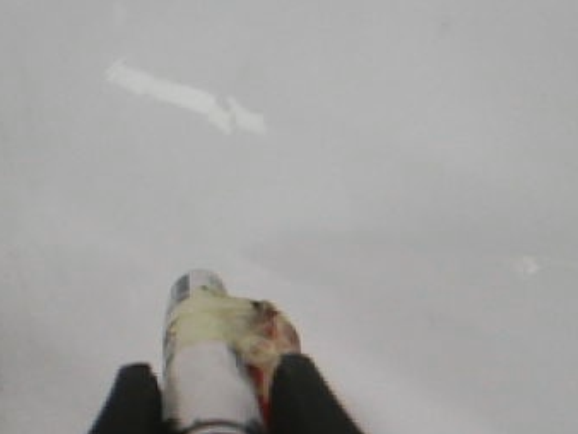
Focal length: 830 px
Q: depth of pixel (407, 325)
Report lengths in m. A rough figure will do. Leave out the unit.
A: 0.24
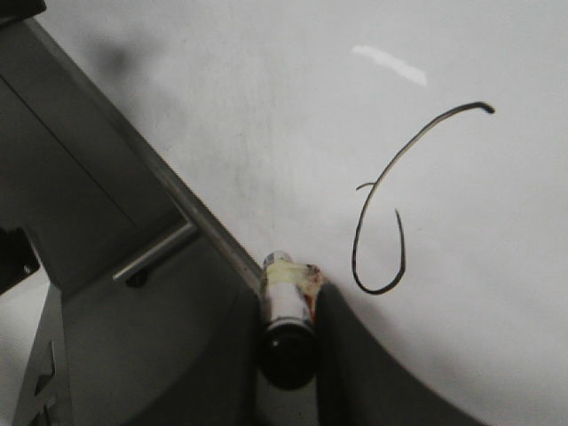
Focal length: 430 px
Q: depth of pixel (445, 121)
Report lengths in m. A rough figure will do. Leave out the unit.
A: 0.21
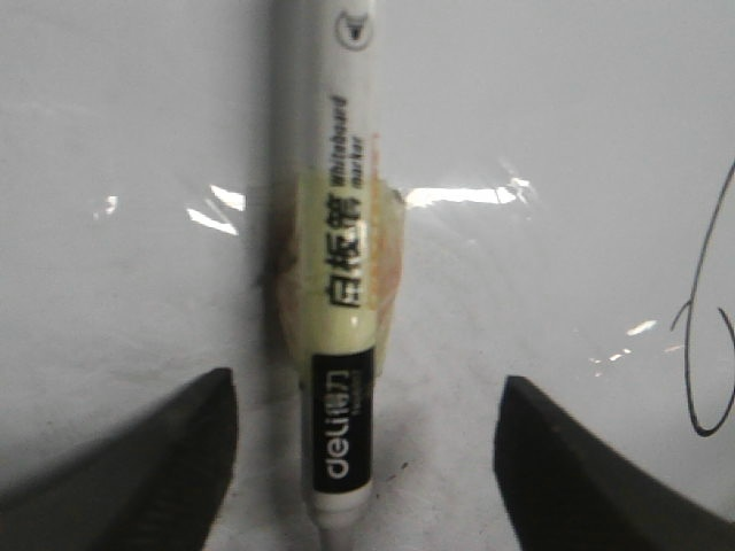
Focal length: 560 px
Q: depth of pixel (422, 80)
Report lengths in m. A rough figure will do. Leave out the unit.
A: 0.13
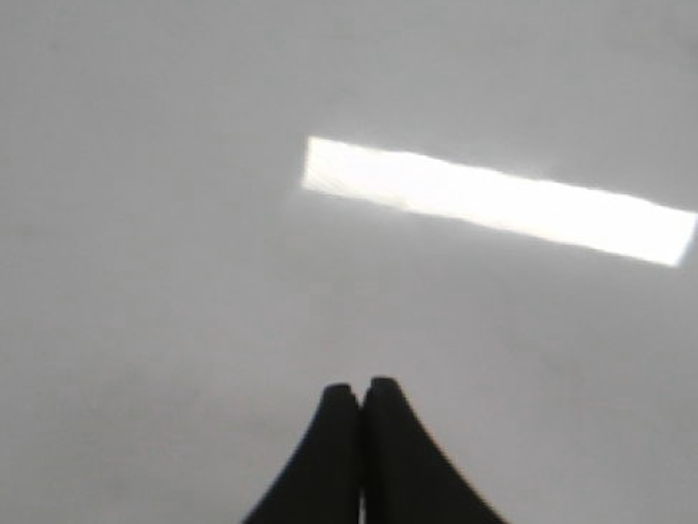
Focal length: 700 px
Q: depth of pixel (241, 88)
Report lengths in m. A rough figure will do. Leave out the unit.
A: 0.27
